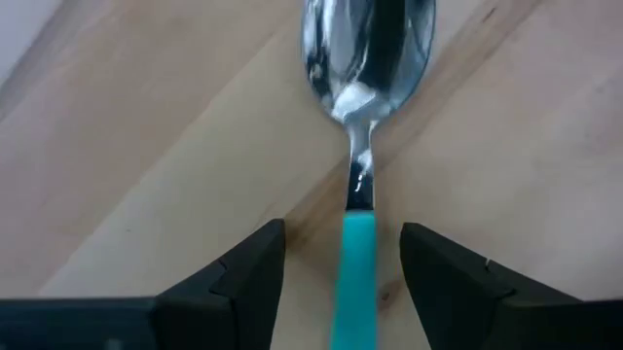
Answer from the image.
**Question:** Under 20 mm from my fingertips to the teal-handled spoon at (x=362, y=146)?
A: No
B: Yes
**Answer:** A

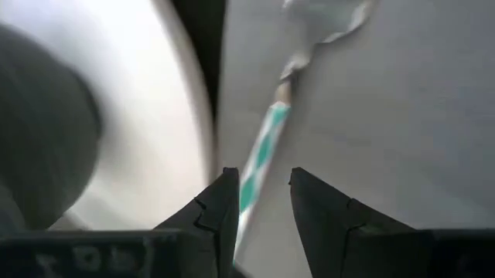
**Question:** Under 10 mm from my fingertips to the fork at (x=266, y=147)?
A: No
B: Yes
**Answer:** A

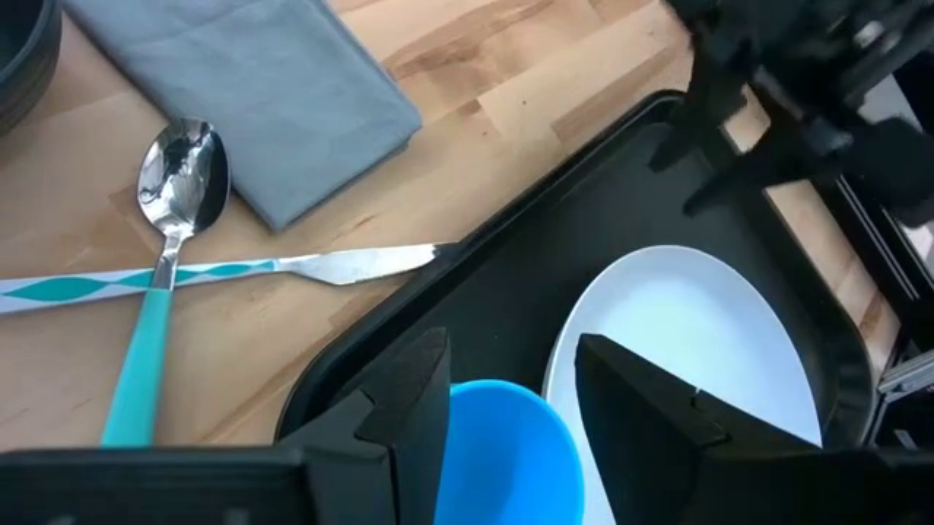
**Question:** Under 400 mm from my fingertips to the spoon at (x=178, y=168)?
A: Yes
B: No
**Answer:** A

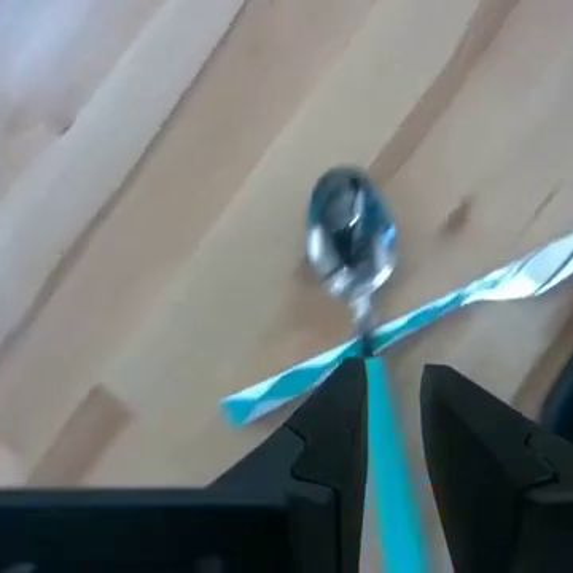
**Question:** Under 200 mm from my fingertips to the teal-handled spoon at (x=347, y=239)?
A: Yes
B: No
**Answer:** A

